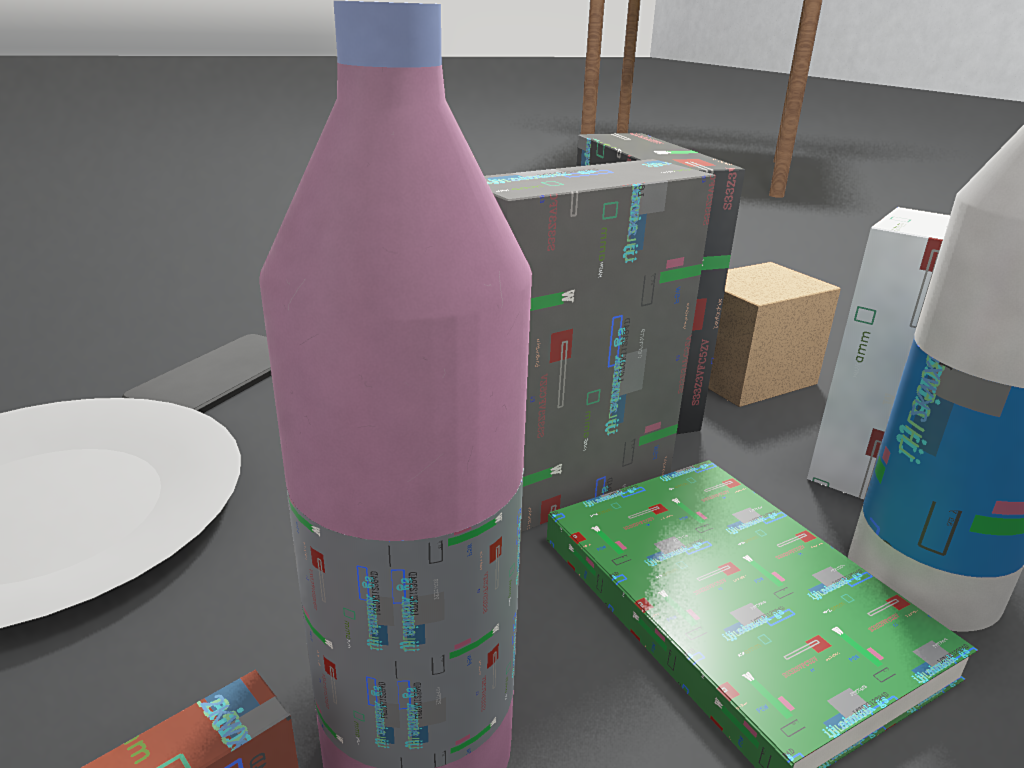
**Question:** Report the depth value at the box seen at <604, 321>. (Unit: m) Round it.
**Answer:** ~0.45m

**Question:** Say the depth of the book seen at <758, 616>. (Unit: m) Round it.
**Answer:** ~0.40m

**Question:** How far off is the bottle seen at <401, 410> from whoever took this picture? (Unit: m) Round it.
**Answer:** ~0.22m

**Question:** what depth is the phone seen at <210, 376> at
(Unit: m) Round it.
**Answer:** ~0.66m

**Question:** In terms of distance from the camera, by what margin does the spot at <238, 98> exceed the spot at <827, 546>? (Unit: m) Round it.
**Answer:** ~2.07m

